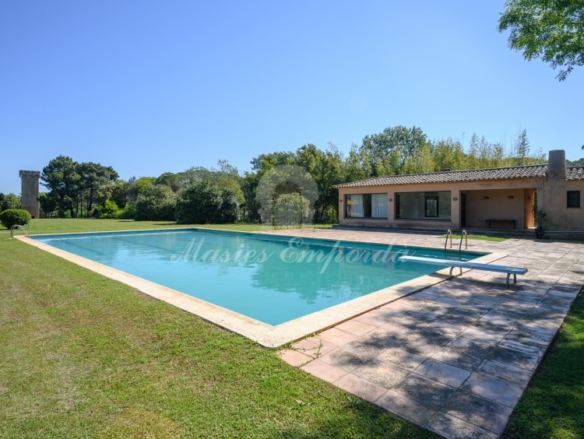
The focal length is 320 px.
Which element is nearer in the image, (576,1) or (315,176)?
(576,1)

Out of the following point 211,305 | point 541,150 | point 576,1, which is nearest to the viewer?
point 211,305

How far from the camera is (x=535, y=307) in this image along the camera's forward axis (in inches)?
182

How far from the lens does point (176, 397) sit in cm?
243

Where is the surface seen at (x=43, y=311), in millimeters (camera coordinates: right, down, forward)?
(-3468, 1290, 4484)

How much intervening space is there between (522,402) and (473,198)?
734 inches

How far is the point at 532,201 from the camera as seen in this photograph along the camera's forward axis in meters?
17.8

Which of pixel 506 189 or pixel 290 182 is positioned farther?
pixel 290 182

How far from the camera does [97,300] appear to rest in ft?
16.3

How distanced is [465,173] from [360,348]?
17.7m

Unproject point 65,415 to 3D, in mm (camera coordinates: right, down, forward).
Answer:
(-1572, 1356, 2221)

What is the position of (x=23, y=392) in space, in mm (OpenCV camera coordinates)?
(-2095, 1353, 2504)

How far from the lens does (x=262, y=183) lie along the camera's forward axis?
85.9ft

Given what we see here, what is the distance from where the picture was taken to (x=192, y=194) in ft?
84.9

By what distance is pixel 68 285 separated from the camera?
5945 millimetres

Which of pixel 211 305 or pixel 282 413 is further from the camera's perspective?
pixel 211 305

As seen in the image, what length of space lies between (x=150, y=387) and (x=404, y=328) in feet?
9.18

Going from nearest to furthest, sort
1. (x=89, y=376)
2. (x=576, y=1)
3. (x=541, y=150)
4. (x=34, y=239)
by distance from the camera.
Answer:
(x=89, y=376) < (x=576, y=1) < (x=34, y=239) < (x=541, y=150)

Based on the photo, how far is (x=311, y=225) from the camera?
23.0 meters

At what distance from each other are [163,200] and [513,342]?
103ft

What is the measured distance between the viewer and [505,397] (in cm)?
243

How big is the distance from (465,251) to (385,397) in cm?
918

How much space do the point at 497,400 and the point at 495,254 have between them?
8.05 m
